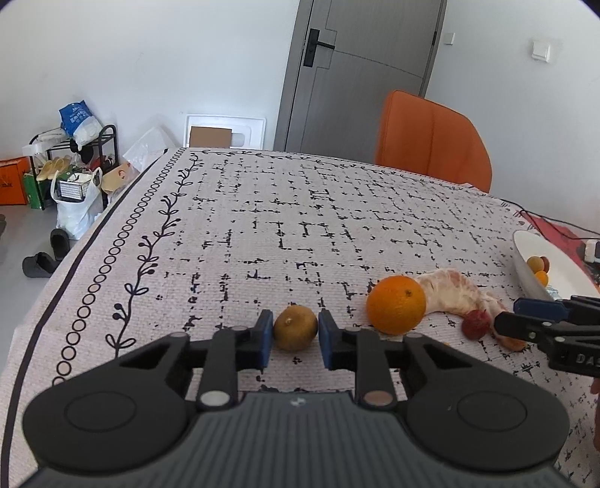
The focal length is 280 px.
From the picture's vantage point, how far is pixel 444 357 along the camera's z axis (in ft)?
0.249

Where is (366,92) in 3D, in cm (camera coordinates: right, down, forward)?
(41.2, -94.3, 143.7)

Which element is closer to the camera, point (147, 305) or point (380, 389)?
point (380, 389)

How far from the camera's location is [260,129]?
1.503 metres

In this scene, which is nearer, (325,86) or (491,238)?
(491,238)

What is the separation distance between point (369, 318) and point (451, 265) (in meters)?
0.143

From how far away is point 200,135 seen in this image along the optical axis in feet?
4.696

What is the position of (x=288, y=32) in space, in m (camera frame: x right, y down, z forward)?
(-0.048, -1.185, 1.180)

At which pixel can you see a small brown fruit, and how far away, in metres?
(296, 327), 0.139 metres

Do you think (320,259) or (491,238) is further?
(491,238)

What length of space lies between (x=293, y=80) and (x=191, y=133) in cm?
64.6

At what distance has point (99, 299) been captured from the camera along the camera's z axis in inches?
5.97

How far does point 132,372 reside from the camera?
60mm

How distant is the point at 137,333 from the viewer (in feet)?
0.471

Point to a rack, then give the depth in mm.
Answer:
(113, 148), 1373 mm

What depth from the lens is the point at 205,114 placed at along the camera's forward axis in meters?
1.409

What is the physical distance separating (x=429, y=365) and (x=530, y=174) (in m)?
1.194

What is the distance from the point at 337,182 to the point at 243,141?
133.2 cm

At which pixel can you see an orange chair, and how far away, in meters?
(431, 139), 0.741 meters

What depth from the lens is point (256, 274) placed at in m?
0.200

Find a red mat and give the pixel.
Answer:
(554, 229)
